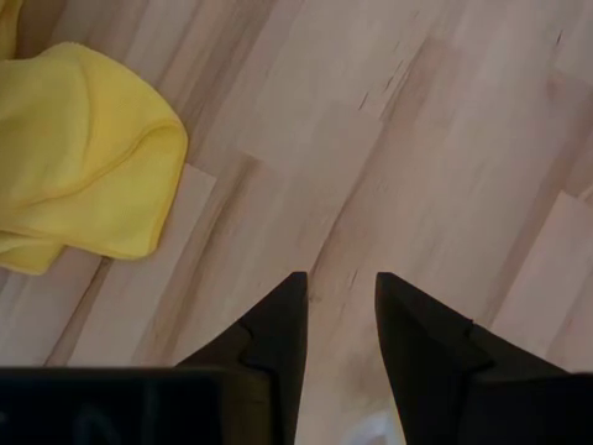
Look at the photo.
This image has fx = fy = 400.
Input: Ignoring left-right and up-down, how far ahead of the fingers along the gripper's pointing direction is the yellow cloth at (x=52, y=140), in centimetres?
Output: About 18 centimetres along the axis.
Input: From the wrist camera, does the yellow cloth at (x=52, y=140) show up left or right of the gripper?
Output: Looks like left.
